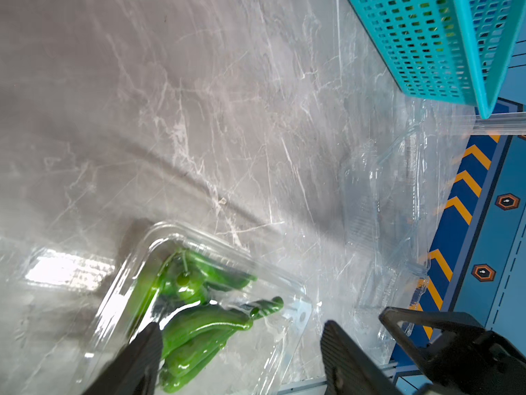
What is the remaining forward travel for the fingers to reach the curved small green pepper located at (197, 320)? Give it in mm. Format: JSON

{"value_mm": 53}

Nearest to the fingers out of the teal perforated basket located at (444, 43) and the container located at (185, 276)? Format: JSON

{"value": "container"}

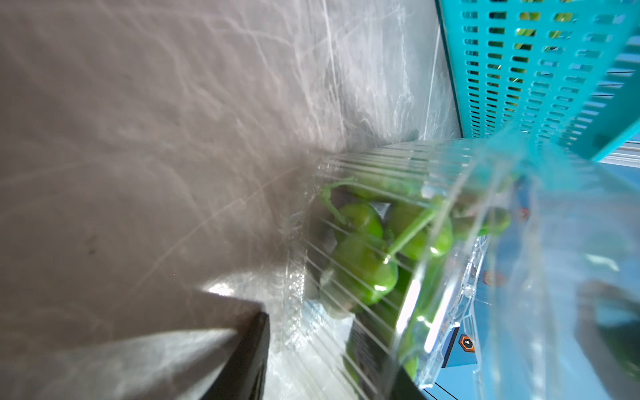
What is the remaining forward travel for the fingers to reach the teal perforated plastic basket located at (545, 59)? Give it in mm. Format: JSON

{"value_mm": 82}

